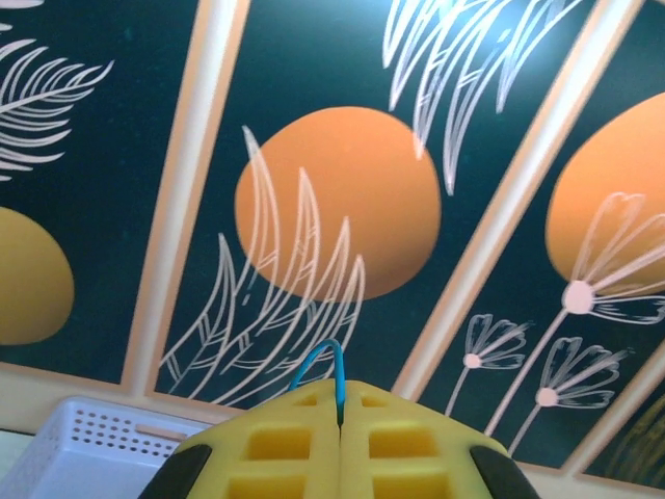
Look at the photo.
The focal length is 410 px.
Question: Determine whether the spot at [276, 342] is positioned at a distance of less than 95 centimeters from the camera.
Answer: Yes

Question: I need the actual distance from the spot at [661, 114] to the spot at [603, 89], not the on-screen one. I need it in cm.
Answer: 7.8 centimeters

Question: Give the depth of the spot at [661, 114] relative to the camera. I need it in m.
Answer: 0.440 meters

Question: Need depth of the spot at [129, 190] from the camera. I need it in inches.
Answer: 16.7 inches

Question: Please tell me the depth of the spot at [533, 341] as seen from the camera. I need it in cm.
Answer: 55.7 centimeters

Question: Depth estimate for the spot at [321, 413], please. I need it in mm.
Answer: 75 millimeters

